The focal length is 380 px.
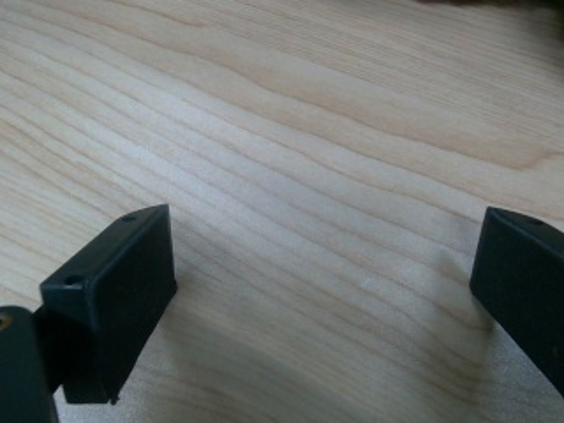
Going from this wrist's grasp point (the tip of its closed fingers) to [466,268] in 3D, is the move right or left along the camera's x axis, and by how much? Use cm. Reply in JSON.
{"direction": "right", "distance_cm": 4.3}

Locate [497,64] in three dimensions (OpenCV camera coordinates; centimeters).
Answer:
(8.1, -5.5, 14.3)

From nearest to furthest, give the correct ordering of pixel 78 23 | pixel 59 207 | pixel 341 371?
1. pixel 341 371
2. pixel 59 207
3. pixel 78 23

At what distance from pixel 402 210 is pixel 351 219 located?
1.6 cm

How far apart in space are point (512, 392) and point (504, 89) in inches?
4.02

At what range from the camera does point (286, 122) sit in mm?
131

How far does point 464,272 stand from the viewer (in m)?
0.108

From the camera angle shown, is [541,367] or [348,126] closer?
[541,367]

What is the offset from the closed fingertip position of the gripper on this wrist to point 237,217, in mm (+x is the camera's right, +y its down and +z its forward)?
(-23, -5, 4)

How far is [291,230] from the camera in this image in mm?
114

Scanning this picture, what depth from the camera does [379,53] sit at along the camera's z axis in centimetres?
14.6

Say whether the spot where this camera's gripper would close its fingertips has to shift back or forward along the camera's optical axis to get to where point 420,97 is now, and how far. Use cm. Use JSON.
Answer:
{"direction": "forward", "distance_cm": 2.4}

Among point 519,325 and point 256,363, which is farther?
point 256,363

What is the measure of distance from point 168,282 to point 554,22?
0.577 feet

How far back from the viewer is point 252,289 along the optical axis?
10.7 centimetres

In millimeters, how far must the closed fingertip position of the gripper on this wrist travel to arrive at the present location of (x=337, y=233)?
7

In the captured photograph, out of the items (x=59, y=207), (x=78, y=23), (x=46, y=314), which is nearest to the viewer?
(x=46, y=314)

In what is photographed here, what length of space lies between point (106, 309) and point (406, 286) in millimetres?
77

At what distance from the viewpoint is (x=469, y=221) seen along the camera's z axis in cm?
11.5

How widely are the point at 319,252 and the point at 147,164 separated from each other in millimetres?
63

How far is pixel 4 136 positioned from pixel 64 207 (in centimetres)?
3.8

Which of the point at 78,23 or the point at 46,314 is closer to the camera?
the point at 46,314

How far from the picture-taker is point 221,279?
0.355 feet

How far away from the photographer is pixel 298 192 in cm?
11.9

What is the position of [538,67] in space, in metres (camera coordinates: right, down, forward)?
(0.096, -0.054, 0.141)

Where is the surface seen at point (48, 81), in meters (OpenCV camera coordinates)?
(-0.086, -0.048, 0.140)

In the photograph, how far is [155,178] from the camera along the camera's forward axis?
122mm
